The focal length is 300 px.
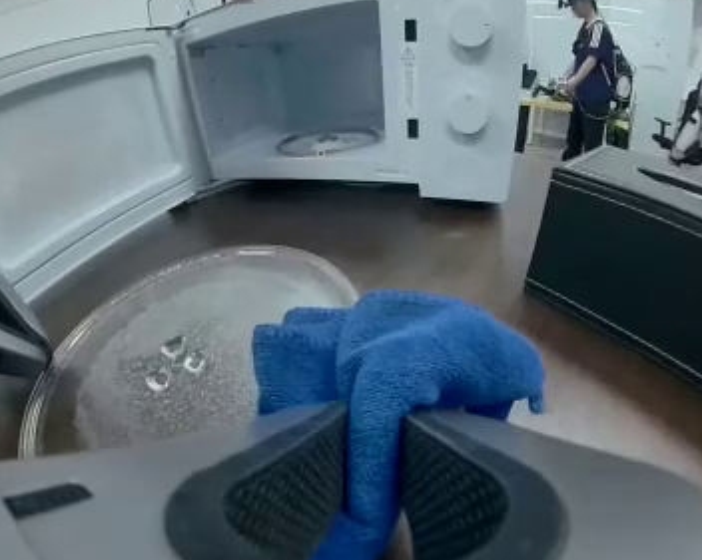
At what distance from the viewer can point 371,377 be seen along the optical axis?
10.0 centimetres

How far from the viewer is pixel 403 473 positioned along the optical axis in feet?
0.324

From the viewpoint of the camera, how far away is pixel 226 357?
0.609ft

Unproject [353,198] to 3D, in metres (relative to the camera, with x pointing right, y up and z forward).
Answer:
(0.003, 0.105, 0.376)

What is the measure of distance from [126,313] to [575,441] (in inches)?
12.95

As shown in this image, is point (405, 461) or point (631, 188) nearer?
point (405, 461)

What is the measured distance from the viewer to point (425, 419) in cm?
9.1

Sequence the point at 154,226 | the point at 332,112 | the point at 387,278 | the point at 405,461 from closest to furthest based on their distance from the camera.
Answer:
the point at 405,461, the point at 387,278, the point at 154,226, the point at 332,112

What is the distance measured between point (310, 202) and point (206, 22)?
0.932 feet

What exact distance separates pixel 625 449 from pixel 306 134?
0.619 m

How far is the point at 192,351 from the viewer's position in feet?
0.631

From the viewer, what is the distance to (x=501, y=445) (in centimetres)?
7.2

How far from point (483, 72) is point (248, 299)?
0.280 meters

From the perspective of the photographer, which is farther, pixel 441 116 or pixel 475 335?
pixel 441 116

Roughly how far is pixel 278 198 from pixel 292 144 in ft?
0.484

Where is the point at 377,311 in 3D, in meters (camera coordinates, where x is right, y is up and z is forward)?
(0.011, -0.013, 0.119)

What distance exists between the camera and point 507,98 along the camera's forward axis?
223 mm

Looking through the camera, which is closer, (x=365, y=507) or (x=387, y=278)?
(x=365, y=507)

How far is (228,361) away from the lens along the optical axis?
0.599 ft

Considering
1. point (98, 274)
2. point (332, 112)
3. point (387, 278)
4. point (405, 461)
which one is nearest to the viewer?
point (405, 461)

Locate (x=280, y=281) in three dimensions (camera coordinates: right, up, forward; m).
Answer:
(-0.056, -0.002, 0.238)

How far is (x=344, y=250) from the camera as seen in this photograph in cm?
28.1

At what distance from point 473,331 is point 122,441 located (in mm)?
195
